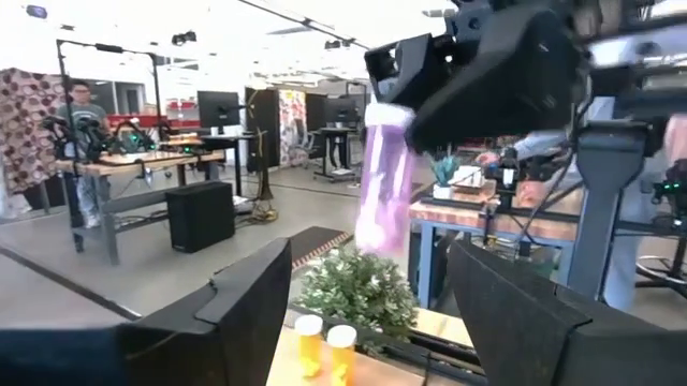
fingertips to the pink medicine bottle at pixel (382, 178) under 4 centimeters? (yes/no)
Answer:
yes
